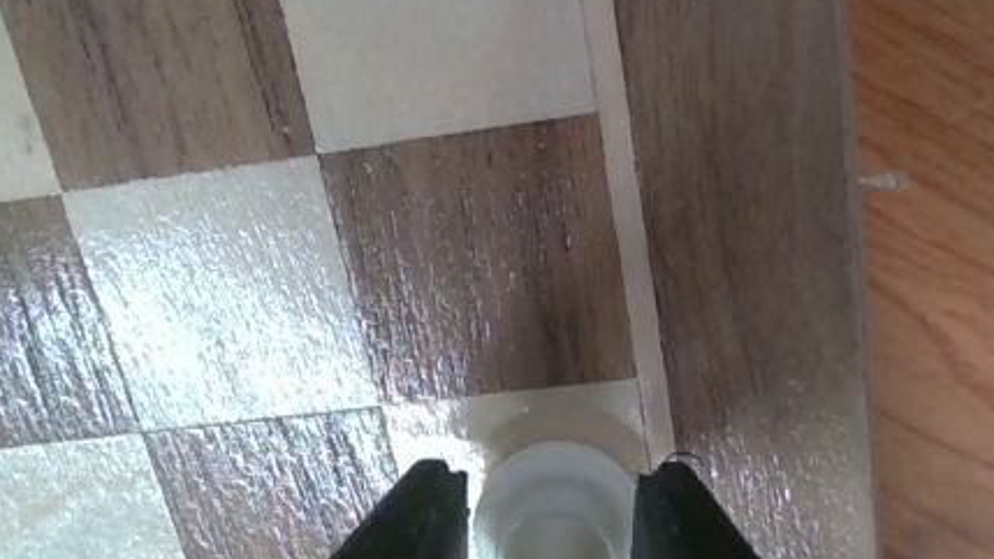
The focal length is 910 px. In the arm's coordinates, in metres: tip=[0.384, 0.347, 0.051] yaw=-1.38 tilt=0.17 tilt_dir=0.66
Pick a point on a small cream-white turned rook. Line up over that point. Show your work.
Small cream-white turned rook: pixel (554, 516)
Going straight down, the gripper lands at: (558, 508)
Error right in the image ≈ 0.000 m
Error up in the image ≈ -0.002 m
Image right, in the arm's axes = (cos(yaw), sin(yaw)) = (cos(-1.38), sin(-1.38)) = (0.190, -0.982)
Image up, in the arm's axes = (-sin(yaw), cos(yaw)) = (0.982, 0.190)
Move = error right * image right + error up * image up = 0.000 * (0.190, -0.982) + (-0.002) * (0.982, 0.190) = (-0.002, 0.000) m
Target = tip + move = (0.384, 0.347) + (-0.002, 0.000) = (0.382, 0.347) m
Distance to move = sqrt((-0.002)^2 + 0.000^2) = 0.002 m
Lined up before the move (within 0.02 m)? 0.002 < 0.02, so yes
